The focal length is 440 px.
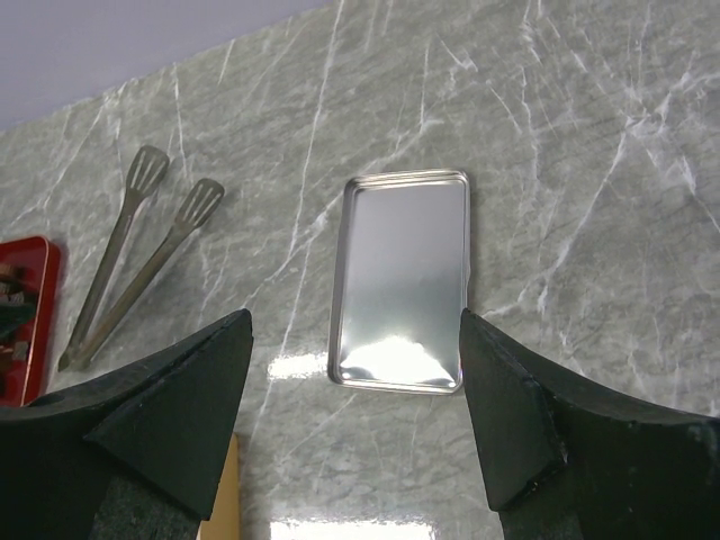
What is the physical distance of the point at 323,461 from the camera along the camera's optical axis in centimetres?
37.8

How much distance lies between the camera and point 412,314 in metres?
0.382

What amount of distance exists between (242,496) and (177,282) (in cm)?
23.0

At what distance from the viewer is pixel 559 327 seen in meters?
0.339

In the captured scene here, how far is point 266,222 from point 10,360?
37.8cm

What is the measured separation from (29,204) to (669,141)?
760 mm

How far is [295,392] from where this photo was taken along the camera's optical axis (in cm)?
40.2

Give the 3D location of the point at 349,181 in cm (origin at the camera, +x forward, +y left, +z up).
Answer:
(42.7, 1.9, 8.3)

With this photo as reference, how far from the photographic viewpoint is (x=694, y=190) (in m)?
0.330

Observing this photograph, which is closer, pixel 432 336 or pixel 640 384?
pixel 640 384

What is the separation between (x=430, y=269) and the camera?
386 millimetres

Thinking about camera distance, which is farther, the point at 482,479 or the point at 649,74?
the point at 649,74

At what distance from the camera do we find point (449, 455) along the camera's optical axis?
1.128 feet

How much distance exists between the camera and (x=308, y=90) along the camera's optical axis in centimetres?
48.5

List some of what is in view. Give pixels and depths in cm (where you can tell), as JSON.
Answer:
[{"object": "lid", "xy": [405, 281], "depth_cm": 39.1}, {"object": "red tray", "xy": [26, 330]}]

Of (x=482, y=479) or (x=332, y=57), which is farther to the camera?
(x=332, y=57)

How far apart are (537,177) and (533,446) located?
1.096 ft

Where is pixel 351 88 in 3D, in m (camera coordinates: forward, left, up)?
(0.465, 0.018, 0.189)
